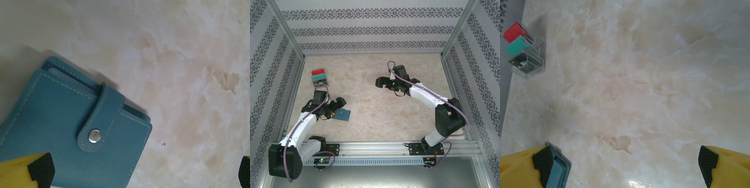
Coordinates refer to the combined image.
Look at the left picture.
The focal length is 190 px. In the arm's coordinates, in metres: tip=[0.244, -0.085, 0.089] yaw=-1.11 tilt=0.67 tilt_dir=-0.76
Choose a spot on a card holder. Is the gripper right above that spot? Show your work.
Card holder: pixel (74, 135)
Spot straight below the gripper: (98, 125)
Offset right in the picture ≈ -0.016 m
Offset up in the picture ≈ -0.005 m
Picture right, in the arm's axes = (cos(yaw), sin(yaw)) = (cos(-1.11), sin(-1.11)) = (0.445, -0.896)
Picture up, in the arm's axes = (-sin(yaw), cos(yaw)) = (0.896, 0.445)
Move = offset right × picture right + offset up × picture up = -0.016 × (0.445, -0.896) + (-0.005) × (0.896, 0.445) = (-0.012, 0.012) m
New position = tip + move = (0.244, -0.085) + (-0.012, 0.012) = (0.232, -0.073) m
Length of the move = √((-0.012)² + 0.012²) = 0.017 m
Lined up (within 0.02 m)? 0.017 < 0.02, so yes
